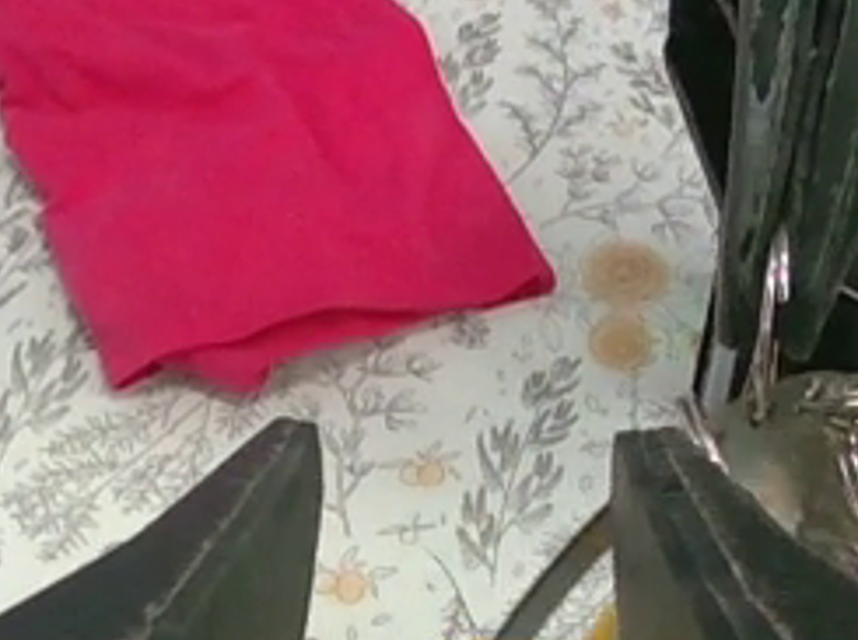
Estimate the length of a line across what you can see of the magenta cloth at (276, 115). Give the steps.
Actual size ~ 20.0 cm
Opposite edges: (40, 193), (436, 63)
Size in the image = sqrt((436 - 40)**2 + (193 - 63)**2) = 417 px
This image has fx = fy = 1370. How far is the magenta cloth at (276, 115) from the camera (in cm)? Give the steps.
Depth = focal length * actual size / size in the image = 1370 * 20.0 / 417 = 65.7 cm
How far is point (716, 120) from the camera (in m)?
0.202
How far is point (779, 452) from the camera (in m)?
0.169
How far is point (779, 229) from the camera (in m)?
0.162
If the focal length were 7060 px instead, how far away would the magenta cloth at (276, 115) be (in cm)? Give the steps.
Depth = focal length * actual size / size in the image = 7060 * 20.0 / 417 = 338.6 cm
